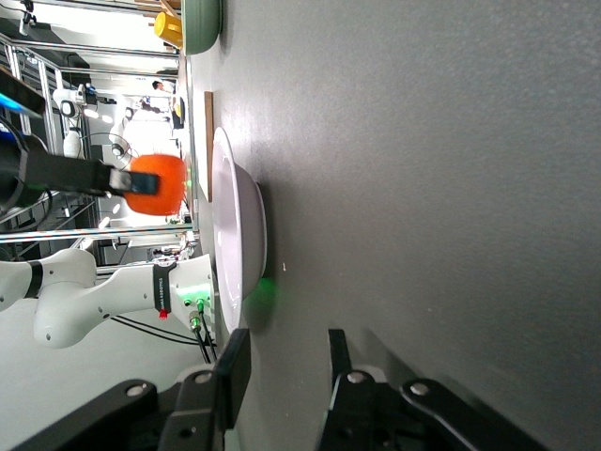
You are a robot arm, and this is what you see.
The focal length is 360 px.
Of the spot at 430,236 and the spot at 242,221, the spot at 242,221 is higher.
